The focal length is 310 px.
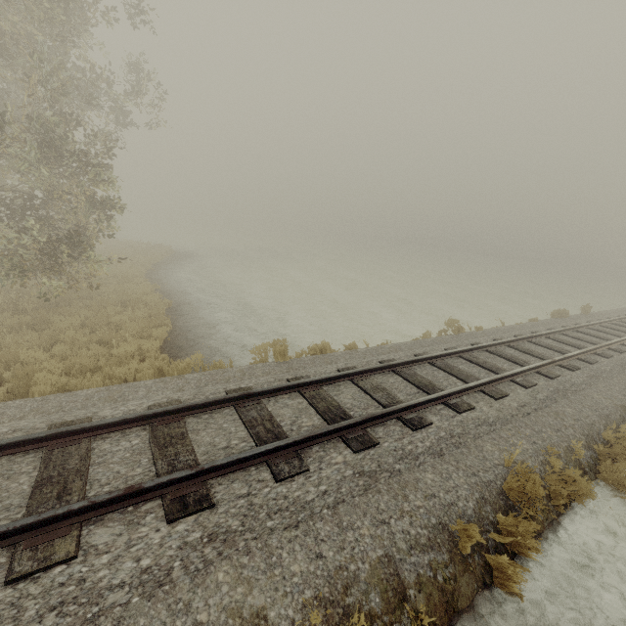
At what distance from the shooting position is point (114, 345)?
344 inches

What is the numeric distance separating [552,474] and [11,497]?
26.2 feet

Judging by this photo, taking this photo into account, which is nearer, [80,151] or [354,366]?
[354,366]

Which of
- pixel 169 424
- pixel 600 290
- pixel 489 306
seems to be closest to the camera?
pixel 169 424

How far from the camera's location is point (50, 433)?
453 centimetres

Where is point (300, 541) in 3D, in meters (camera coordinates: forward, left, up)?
(3.82, 0.15, -2.78)

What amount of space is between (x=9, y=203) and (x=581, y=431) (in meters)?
17.0

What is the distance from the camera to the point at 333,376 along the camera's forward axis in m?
7.11

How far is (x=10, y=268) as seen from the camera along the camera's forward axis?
30.3 feet

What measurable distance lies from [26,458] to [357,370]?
19.6 feet

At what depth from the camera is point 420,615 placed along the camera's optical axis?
3500 mm

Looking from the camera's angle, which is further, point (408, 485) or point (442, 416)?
point (442, 416)

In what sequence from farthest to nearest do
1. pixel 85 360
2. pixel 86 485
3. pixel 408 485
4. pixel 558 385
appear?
pixel 558 385 > pixel 85 360 > pixel 408 485 > pixel 86 485

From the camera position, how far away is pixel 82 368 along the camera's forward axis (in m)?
7.32

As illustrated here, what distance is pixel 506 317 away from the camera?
2041cm

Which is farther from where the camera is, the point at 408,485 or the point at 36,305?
the point at 36,305

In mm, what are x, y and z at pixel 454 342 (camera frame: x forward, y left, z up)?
(11062, -4995, -1054)

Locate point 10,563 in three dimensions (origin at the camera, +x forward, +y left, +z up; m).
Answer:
(3.09, 2.98, -2.47)

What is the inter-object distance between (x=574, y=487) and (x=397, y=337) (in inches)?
353

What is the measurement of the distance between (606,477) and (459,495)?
3753 mm
